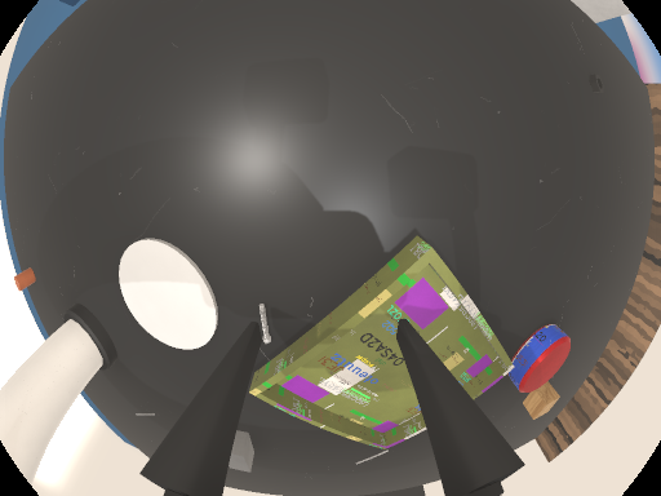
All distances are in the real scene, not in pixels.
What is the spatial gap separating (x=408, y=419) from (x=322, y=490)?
37.0cm

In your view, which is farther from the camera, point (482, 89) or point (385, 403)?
point (385, 403)

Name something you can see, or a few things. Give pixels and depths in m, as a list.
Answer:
- bolt (265, 324): 0.159 m
- can (540, 358): 0.156 m
- block (240, 452): 0.193 m
- tray (369, 355): 0.173 m
- coaster (168, 293): 0.151 m

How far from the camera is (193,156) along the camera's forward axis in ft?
0.410

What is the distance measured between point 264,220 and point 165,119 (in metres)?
0.100

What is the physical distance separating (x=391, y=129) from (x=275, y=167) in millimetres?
71

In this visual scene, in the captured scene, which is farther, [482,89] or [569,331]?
[569,331]

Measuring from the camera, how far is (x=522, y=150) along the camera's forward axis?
0.126 m

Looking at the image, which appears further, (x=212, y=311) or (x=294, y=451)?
(x=294, y=451)

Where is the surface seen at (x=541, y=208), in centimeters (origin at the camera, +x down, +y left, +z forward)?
(-3.2, -17.4, 14.0)

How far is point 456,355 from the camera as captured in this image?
18.0 centimetres

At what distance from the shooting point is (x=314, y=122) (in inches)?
4.81

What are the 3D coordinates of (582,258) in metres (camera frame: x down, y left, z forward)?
(0.012, -0.283, 0.158)

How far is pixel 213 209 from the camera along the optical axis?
137mm

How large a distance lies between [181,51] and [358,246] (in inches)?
7.23

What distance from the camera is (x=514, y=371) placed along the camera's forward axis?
0.183m

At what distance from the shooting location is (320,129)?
0.124m

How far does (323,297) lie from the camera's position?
158 mm
